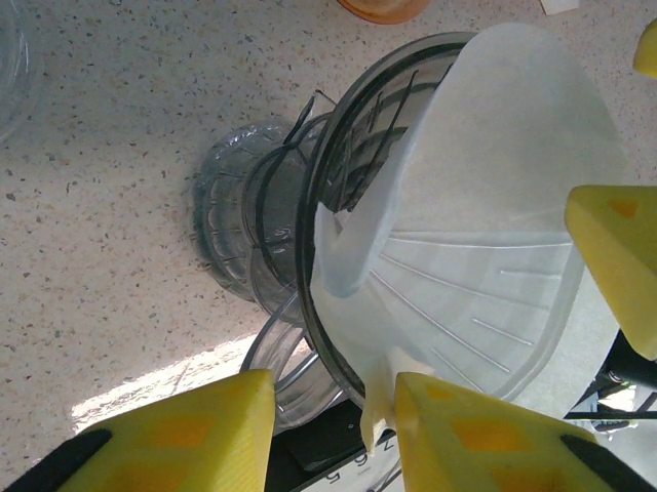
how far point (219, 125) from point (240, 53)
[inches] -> 1.8 inches
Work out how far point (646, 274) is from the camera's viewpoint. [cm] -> 7.7 centimetres
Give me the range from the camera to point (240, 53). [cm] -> 24.0 centimetres
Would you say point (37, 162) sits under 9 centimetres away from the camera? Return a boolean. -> false
